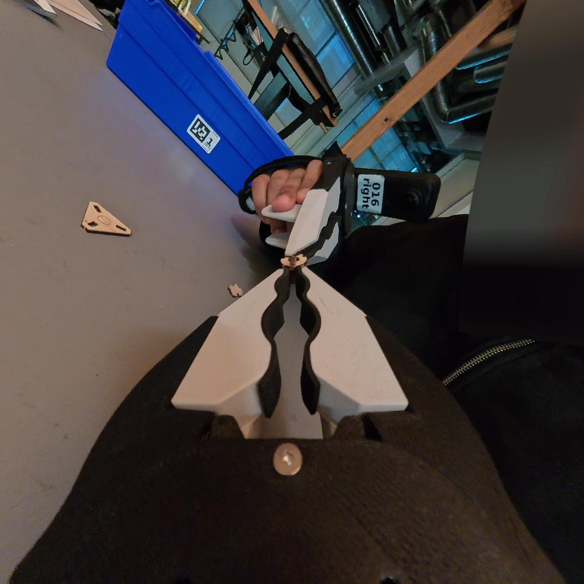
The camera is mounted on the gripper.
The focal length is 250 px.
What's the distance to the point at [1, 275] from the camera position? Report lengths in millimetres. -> Its depth is about 107 millimetres.
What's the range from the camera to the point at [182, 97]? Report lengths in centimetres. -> About 33.3 centimetres.
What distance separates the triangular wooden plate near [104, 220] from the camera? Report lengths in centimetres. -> That's 16.4 centimetres.
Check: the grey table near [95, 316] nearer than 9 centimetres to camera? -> Nope.
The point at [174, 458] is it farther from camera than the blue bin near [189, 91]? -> Nope.
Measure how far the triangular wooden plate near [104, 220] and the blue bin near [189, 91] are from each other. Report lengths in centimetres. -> Approximately 27.4 centimetres.
